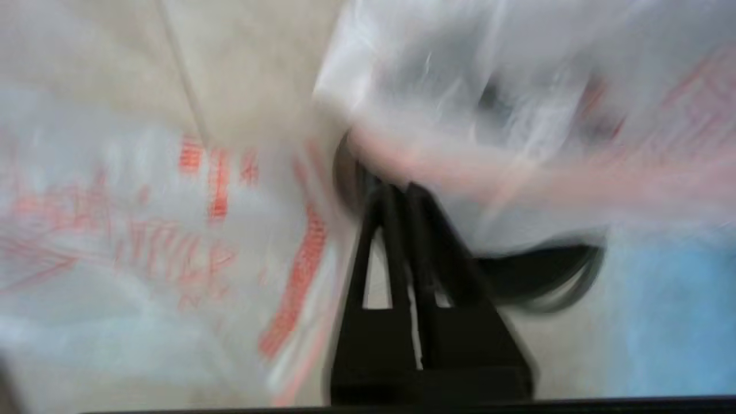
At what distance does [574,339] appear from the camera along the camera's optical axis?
66.7cm

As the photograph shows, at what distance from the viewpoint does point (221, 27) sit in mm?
499

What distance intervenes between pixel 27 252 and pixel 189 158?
0.664ft

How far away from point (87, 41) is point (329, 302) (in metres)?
0.44

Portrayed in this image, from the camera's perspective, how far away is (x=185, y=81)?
1.612ft

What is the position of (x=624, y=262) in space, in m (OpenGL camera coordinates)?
(0.487, -0.097, -0.709)

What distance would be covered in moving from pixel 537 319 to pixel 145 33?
73.8cm

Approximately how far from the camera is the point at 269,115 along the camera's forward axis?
520 mm

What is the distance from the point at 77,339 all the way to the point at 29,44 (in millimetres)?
349

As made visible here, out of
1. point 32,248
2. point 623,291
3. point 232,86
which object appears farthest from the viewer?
point 623,291

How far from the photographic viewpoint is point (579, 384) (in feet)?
2.17

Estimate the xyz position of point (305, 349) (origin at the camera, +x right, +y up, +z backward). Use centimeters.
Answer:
(-7.6, -16.6, -45.0)

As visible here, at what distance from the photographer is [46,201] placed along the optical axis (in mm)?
379

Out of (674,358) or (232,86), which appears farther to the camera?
(674,358)

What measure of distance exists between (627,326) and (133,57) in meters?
0.91

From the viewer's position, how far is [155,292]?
0.44 m

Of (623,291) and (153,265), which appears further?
(623,291)

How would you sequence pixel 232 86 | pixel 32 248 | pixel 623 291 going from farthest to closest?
pixel 623 291 → pixel 232 86 → pixel 32 248

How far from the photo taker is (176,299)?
1.450ft

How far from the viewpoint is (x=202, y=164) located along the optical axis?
0.36 meters

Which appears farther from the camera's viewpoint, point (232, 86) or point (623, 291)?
point (623, 291)

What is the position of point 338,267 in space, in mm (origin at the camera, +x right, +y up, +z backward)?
(-35, -67, -451)

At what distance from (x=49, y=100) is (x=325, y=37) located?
35.1 centimetres
